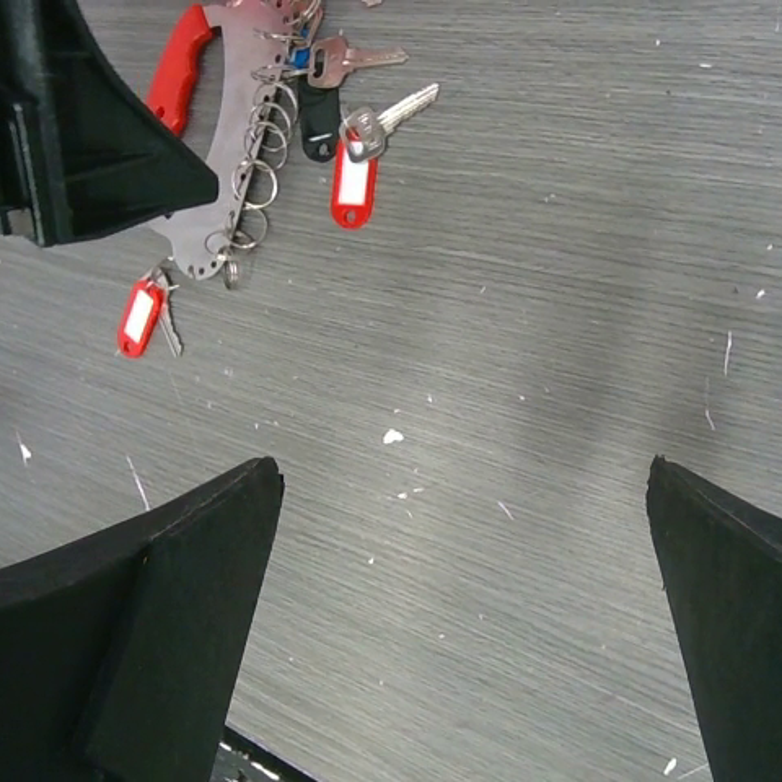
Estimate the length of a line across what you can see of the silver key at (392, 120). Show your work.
Physical size ≈ 4.9 cm
Edges: (344, 144), (435, 99)
Size in pixels = √((435 - 344)² + (144 - 99)²) = 102 px
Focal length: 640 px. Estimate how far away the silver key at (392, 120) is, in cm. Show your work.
Depth = focal length · physical size / size in pixels = 640 · 4.9 / 102 = 30.7 cm
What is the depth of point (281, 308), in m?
0.329
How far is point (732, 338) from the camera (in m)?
0.245
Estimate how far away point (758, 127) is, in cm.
23.7
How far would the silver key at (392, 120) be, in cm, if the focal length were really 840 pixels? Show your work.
Depth = focal length · physical size / size in pixels = 840 · 4.9 / 102 = 40.4 cm
